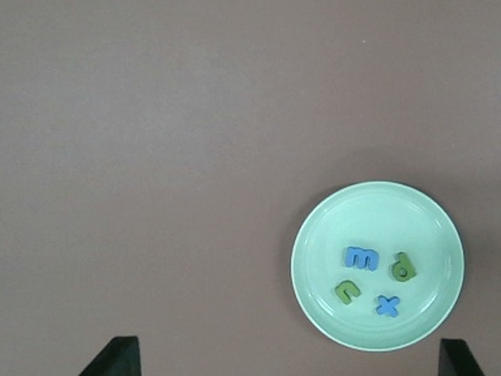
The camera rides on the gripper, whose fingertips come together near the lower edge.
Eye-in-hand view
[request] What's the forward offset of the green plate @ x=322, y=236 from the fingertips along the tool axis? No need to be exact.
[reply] about 44 cm
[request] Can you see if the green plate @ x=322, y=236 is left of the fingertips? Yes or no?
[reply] no
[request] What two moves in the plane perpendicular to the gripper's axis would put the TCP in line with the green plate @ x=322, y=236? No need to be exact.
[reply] 1 cm right and 5 cm down
